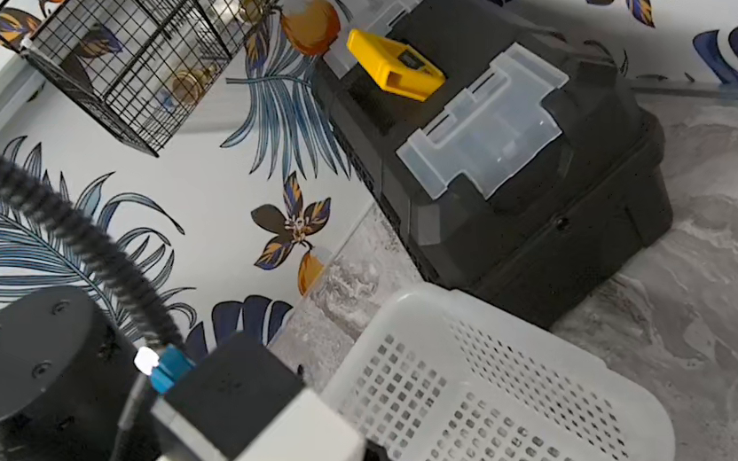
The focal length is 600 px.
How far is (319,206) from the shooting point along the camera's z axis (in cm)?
86.8

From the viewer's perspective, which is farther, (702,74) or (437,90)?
(702,74)

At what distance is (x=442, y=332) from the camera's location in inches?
20.08

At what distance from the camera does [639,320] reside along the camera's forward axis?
490 millimetres

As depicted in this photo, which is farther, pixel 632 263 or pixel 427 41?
pixel 427 41

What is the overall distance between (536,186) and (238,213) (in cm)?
46.5

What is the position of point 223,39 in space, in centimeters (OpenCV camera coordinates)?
(-13.4, -16.6, 58.6)

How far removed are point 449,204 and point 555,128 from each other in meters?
0.092

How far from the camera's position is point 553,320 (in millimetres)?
530

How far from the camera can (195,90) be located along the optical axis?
0.583 metres

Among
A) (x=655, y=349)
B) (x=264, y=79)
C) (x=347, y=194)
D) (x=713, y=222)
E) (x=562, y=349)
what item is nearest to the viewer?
(x=562, y=349)

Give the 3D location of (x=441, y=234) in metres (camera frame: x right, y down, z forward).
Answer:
(0.055, 0.004, 0.443)

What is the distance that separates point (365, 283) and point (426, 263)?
26.7 cm

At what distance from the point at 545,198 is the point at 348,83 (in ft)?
0.951

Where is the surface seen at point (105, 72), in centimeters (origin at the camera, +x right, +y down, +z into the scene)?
(-27.1, -15.1, 65.1)

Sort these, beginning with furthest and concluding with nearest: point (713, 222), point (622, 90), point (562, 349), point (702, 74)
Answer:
point (702, 74) → point (713, 222) → point (622, 90) → point (562, 349)

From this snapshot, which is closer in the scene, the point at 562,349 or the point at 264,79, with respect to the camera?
the point at 562,349

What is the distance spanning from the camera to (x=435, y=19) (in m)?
0.620

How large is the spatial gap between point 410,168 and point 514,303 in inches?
5.37

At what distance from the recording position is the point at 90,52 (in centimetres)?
64.4

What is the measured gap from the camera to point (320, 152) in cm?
85.3

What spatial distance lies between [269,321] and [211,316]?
0.086 metres

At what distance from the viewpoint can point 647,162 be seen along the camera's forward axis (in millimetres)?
457
